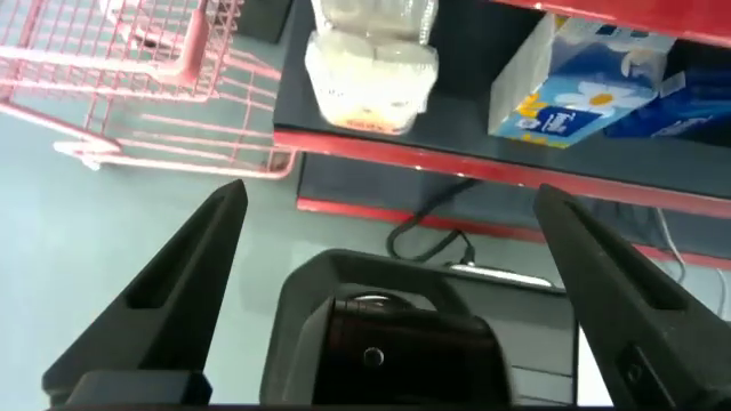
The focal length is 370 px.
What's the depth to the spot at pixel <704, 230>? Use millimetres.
944 millimetres.

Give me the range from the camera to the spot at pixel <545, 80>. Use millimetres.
450 millimetres.

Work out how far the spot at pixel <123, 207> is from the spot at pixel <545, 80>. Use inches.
44.5 inches.

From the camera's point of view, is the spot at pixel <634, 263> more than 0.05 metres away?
Yes.

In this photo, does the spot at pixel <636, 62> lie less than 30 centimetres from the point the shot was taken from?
No.

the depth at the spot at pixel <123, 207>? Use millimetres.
1093 millimetres.

